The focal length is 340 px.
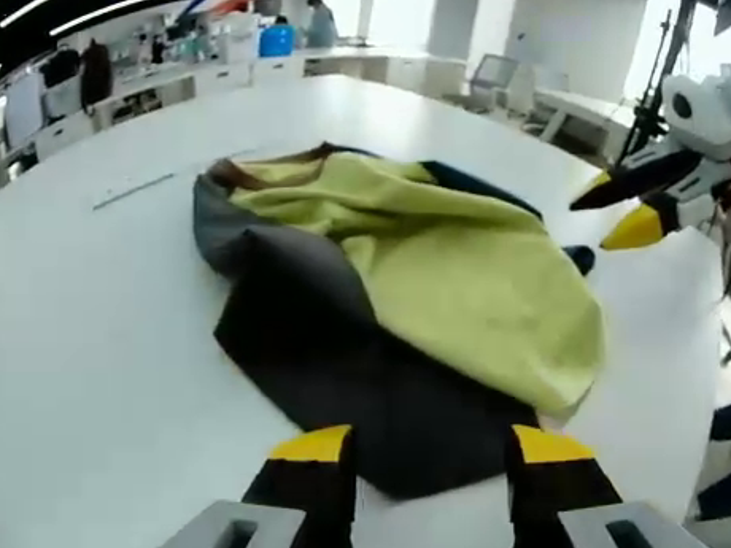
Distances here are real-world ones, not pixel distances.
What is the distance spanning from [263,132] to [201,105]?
1.273 ft

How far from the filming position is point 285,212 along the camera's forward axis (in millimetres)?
268

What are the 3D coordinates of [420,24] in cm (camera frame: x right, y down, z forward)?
(60.9, -371.1, 396.4)

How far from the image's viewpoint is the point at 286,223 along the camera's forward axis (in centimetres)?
26.9

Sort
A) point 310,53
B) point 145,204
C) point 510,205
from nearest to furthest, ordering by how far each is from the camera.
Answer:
point 510,205
point 145,204
point 310,53

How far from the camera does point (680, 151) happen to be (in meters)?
0.18

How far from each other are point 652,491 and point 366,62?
3.26 metres

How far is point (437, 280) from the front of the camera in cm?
21.8

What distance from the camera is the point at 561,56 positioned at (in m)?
3.13

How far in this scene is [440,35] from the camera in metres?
3.39

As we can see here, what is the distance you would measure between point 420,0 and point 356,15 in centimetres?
135.0

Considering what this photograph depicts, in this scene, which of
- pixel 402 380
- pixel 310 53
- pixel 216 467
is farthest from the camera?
pixel 310 53

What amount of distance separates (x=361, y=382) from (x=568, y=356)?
0.12m

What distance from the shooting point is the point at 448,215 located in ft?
0.81

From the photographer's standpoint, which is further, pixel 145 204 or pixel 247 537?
pixel 145 204

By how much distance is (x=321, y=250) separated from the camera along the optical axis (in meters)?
0.19

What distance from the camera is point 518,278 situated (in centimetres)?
20.9

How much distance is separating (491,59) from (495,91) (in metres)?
0.44

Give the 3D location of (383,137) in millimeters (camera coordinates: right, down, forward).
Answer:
(21, -201, 470)

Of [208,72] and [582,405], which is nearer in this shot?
[582,405]

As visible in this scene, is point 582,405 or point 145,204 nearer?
point 582,405

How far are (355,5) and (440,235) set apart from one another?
6.33 m

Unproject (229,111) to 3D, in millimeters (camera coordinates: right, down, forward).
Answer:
(-297, -334, 609)
